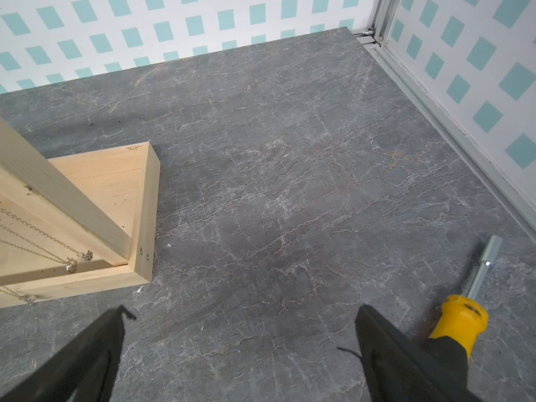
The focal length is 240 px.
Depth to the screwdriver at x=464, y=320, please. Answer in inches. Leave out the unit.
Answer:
7.0
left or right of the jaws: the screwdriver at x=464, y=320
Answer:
right
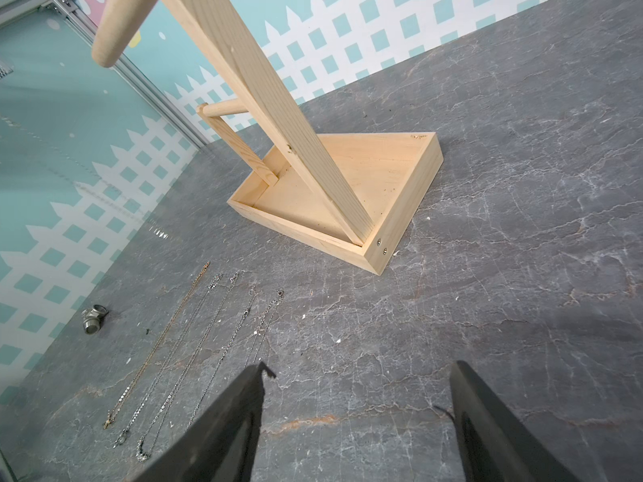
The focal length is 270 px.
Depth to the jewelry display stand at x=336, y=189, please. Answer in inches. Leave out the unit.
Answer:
8.2
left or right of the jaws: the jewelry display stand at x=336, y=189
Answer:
left
